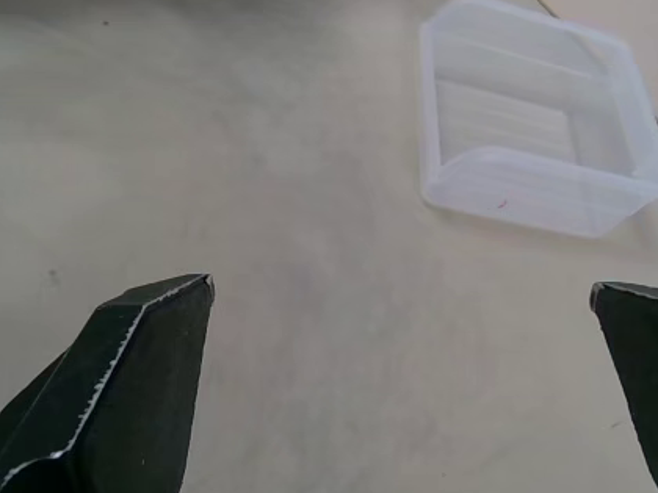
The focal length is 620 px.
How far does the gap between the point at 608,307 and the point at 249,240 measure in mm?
164

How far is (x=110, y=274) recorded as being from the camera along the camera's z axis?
220 millimetres

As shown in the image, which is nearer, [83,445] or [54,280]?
[83,445]

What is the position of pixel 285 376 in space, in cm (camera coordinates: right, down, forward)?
(-1.5, 4.5, 21.8)

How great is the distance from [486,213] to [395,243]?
5.0 centimetres

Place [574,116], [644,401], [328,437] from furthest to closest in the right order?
1. [574,116]
2. [328,437]
3. [644,401]

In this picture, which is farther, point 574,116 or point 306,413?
point 574,116

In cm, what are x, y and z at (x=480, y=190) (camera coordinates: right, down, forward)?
(6.7, -2.5, 27.0)

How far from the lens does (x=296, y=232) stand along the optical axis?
0.251 meters

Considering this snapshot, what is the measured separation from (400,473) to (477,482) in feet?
0.092

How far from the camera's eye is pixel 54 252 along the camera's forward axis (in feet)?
0.720

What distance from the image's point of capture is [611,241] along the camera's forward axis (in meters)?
0.297

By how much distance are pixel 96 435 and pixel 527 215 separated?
24.9 cm

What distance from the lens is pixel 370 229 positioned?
0.262 metres

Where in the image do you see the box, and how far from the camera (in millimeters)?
[538, 116], 331 millimeters

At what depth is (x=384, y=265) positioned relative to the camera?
254 mm

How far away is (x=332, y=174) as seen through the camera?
0.272 metres

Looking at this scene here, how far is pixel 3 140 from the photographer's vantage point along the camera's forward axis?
23.7 cm
